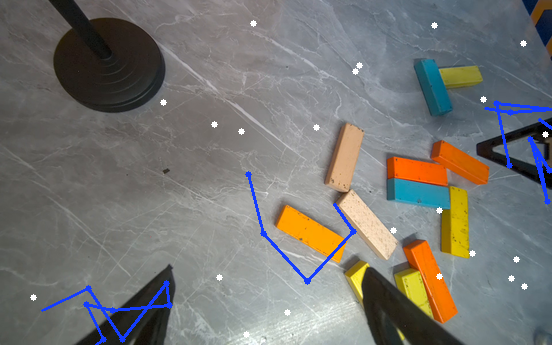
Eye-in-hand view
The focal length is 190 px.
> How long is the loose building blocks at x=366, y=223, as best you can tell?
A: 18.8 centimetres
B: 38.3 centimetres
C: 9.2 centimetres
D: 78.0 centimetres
C
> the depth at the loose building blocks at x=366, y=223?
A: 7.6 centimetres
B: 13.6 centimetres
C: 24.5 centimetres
C
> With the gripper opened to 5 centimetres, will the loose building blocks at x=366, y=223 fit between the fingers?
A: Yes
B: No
A
